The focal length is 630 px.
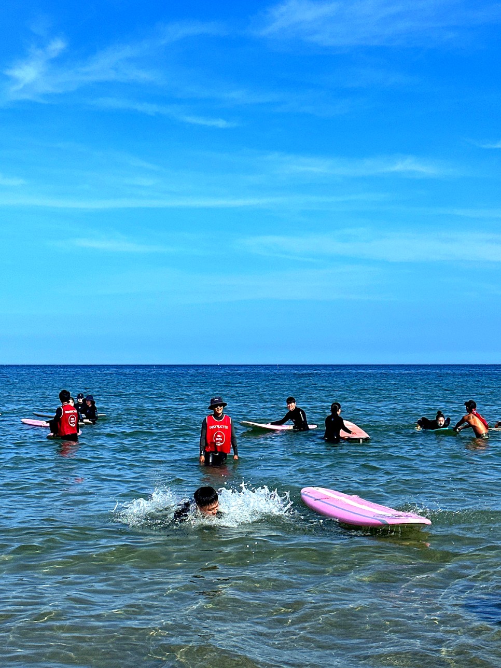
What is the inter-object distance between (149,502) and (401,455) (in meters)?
7.92

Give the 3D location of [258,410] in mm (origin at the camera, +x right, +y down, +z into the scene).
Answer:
(370, 3761, 30906)

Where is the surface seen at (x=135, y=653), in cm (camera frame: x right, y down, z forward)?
(-98, 271, 534)

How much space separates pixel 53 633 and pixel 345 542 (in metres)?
4.17

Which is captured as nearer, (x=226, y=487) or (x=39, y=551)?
(x=39, y=551)

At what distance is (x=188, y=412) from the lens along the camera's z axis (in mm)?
29125

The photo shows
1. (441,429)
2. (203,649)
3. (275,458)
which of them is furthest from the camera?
(441,429)

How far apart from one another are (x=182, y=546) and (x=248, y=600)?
1.94m

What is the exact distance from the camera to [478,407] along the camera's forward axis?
3219 centimetres

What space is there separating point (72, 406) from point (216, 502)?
1011 cm

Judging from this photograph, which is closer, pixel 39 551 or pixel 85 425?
pixel 39 551

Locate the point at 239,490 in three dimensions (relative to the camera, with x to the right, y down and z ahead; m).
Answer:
(-0.21, 2.95, 11.87)

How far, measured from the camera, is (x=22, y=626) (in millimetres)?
5781

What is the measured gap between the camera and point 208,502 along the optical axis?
8961 millimetres

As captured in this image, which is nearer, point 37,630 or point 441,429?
point 37,630

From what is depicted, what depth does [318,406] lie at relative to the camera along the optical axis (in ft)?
109

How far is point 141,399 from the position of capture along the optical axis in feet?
127

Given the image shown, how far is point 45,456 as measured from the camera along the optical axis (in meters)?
15.8

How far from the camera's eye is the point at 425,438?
19406 mm

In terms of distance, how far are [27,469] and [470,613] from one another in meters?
10.5

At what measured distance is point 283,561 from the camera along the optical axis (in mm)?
7648

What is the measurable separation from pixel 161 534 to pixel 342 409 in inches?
879

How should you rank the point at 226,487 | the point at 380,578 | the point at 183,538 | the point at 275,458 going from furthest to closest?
the point at 275,458 > the point at 226,487 > the point at 183,538 > the point at 380,578
